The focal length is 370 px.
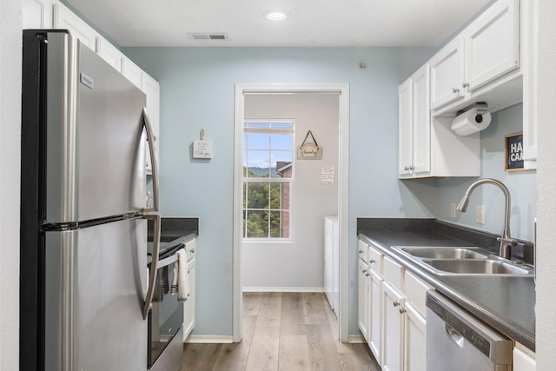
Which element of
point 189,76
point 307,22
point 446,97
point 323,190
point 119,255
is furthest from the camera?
point 323,190

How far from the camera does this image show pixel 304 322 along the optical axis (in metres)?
3.48

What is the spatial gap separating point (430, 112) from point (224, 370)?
7.32 ft

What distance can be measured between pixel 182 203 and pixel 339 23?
1851 millimetres

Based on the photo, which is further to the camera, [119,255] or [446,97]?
[446,97]

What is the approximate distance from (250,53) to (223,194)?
1187 millimetres

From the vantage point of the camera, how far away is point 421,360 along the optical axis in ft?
5.51

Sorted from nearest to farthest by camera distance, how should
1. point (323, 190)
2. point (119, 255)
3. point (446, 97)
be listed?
1. point (119, 255)
2. point (446, 97)
3. point (323, 190)

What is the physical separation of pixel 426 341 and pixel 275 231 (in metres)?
3.15

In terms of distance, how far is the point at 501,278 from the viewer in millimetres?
1500

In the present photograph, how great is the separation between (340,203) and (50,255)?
243cm

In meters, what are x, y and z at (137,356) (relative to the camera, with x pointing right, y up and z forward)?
(-0.56, -0.68, 1.47)

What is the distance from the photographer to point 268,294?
14.6 ft

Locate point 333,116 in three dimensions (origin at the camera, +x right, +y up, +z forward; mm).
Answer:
(680, 846, 4574)

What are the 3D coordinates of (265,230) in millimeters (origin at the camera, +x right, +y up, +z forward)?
(-158, -568, 4668)

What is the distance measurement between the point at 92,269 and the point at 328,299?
3.37 meters

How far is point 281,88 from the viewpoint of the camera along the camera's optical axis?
3049 mm

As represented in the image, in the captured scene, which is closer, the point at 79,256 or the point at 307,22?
the point at 79,256

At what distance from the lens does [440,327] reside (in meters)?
1.39

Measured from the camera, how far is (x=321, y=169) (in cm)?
458

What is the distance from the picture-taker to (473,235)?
2.39m

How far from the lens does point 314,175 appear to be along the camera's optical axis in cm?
458

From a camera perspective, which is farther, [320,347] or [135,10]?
[320,347]
